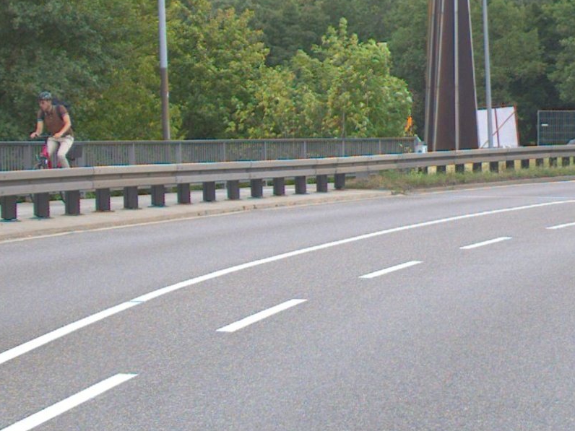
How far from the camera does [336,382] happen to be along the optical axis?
13.9 m

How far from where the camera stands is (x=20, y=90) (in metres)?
50.8

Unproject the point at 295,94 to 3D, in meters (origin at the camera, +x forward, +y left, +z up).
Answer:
(58.13, -0.18, 2.81)

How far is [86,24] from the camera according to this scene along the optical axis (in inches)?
1883

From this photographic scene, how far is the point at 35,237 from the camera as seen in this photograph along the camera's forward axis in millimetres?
27644

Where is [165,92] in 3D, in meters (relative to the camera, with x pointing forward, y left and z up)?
(51.60, 2.54, 2.54)

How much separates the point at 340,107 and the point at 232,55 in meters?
2.98

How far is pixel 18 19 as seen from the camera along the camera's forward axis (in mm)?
48914

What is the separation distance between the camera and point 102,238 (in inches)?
1112

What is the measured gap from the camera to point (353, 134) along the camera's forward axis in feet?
185

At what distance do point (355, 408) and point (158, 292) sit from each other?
24.4ft

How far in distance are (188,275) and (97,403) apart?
8.99 m

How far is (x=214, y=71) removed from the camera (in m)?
62.3

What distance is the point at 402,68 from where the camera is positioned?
200 ft

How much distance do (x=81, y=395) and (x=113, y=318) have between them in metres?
4.55

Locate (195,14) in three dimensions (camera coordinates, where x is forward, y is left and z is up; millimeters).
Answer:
(51706, 1927, 4182)
